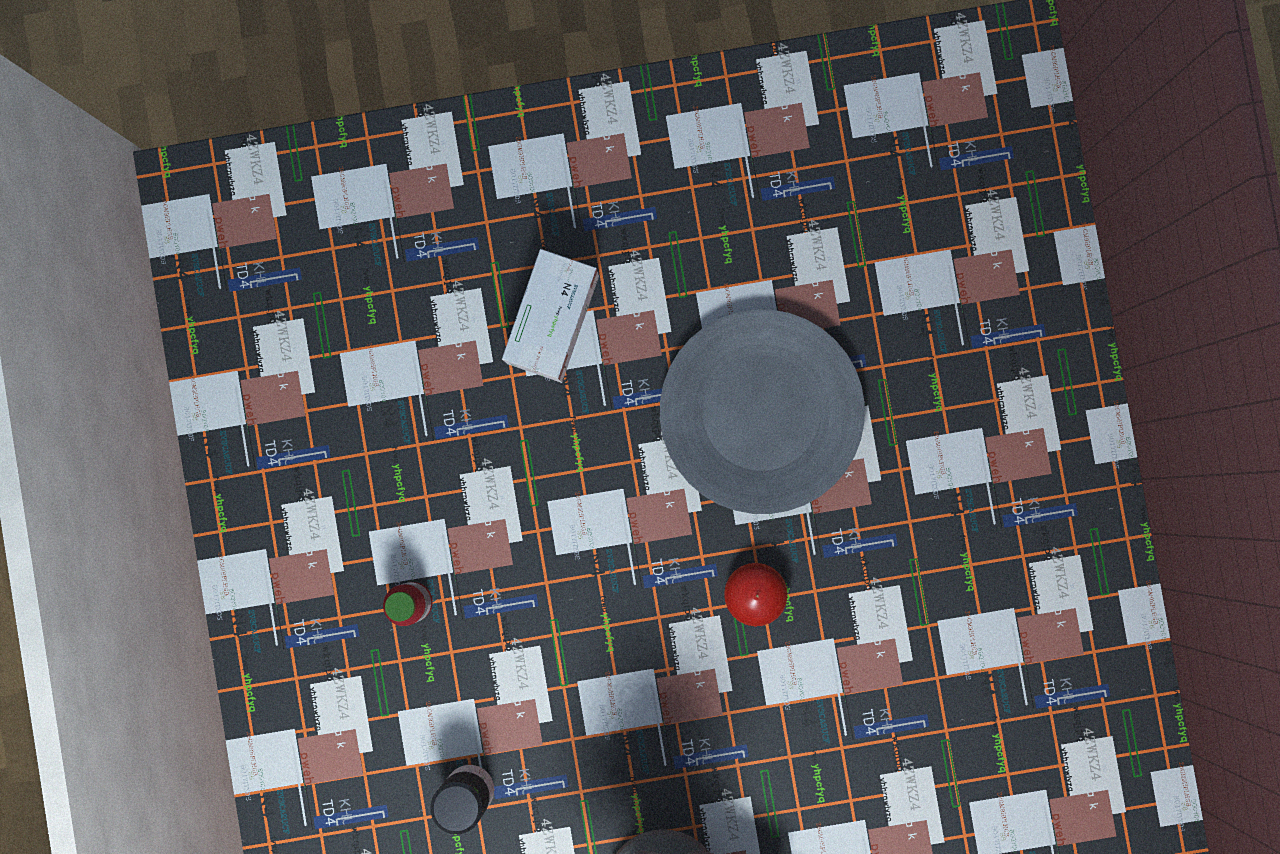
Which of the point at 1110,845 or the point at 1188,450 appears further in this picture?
the point at 1110,845

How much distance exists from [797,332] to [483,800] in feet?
1.96

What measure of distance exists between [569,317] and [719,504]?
258 millimetres

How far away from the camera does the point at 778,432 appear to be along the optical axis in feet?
6.71

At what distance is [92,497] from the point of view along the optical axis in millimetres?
1723

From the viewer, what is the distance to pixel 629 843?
6.594 feet

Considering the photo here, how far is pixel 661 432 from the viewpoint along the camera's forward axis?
2.05m

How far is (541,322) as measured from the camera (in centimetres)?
198.7

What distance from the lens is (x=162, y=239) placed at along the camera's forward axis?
2.07 m

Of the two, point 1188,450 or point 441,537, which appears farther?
point 441,537

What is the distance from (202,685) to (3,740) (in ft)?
3.09

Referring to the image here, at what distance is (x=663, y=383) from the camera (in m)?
2.03

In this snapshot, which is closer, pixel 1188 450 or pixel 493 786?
pixel 1188 450

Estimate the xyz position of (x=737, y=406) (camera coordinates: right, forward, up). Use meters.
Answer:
(0.106, 2.049, 0.022)

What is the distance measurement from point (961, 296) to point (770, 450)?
26.8 cm

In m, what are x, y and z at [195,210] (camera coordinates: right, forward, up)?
(-0.488, 2.072, 0.238)

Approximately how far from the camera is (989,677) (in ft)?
6.68
